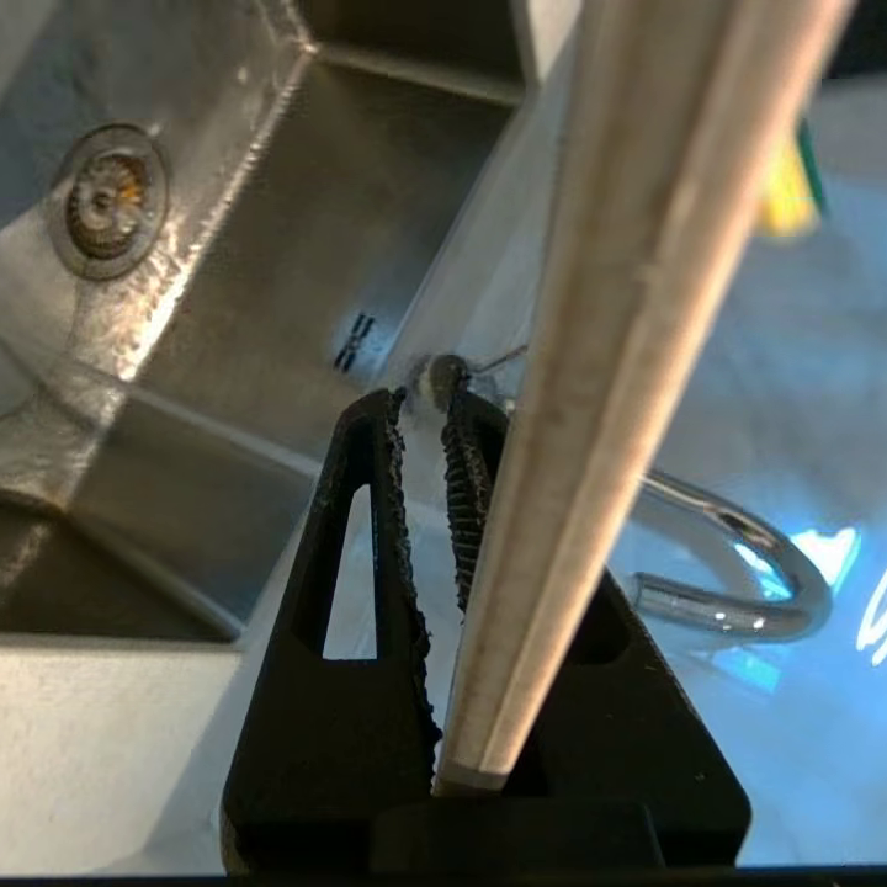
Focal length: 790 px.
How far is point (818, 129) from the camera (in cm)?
67.8
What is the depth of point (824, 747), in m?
0.55
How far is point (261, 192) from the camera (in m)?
0.66
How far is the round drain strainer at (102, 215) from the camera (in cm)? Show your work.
Physical span ≈ 11.1 cm
Edge pixels: (79, 275), (137, 128)
Span in pixels = √((137 − 79)² + (275 − 128)²) = 158 px
Depth = focal length × physical span ÷ span in pixels = 790 × 11.1 ÷ 158 = 55.5 cm
